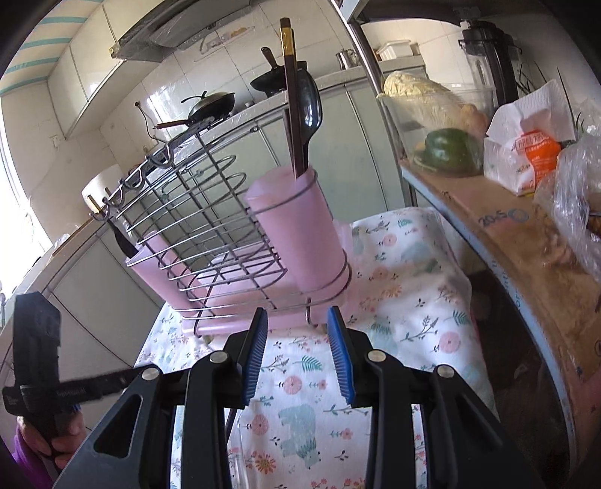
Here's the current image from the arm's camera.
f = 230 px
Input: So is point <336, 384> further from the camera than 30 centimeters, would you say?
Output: no
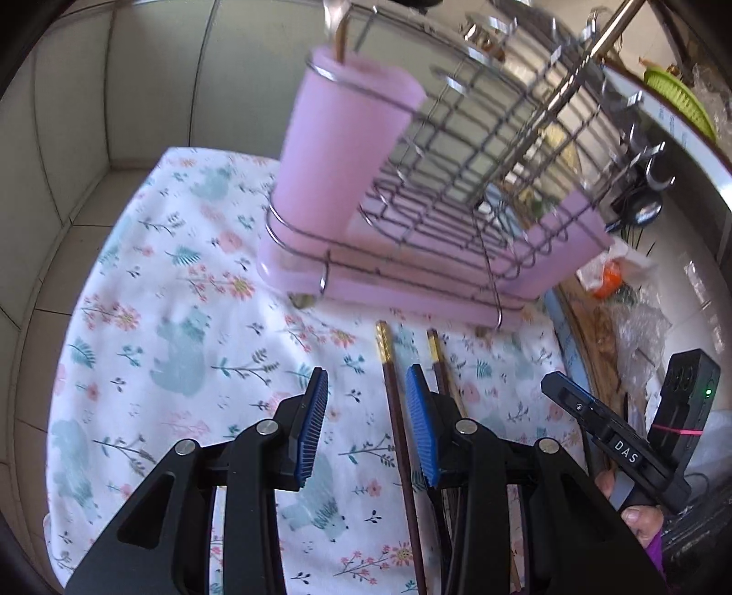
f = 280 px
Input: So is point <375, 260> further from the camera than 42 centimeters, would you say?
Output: no
